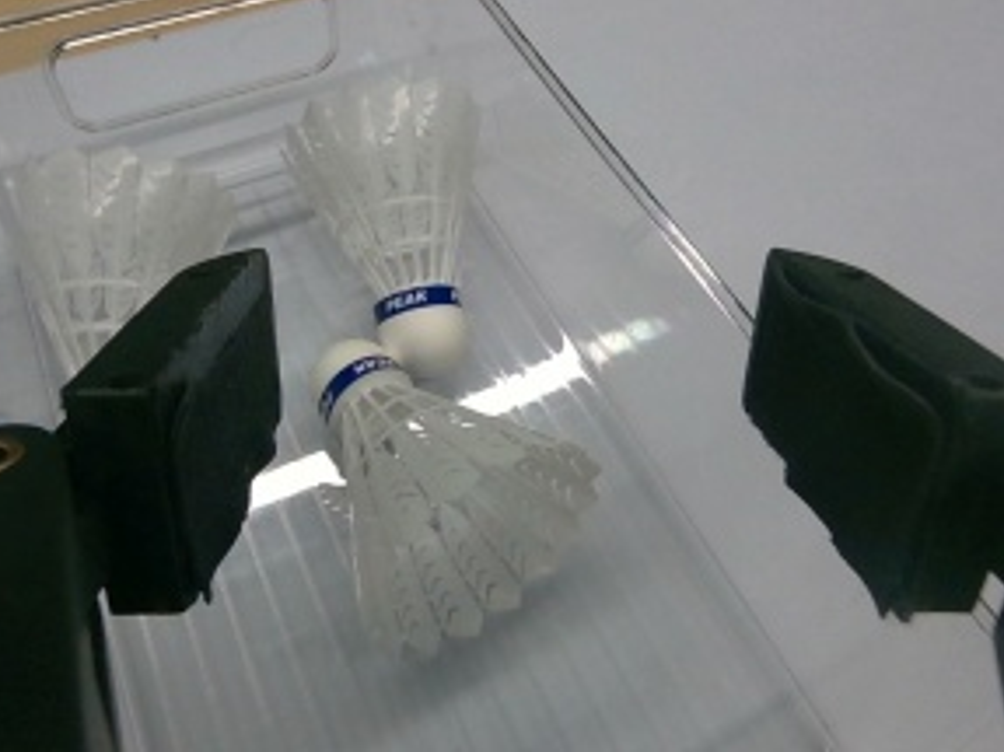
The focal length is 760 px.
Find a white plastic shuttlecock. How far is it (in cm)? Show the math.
Pixel: (421, 442)
Edges: (361, 618), (467, 409)
Span in the image = sqrt((467 - 361)^2 + (618 - 409)^2) = 234 px
Real span ≈ 6.0 cm
Depth = focal length * real span / span in the image = 760 * 6.0 / 234 = 19.5 cm
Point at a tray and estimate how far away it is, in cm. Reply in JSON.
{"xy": [176, 68], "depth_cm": 30.4}
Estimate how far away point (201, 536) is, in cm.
8.0
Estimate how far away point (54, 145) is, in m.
0.278
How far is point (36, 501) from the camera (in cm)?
6.6
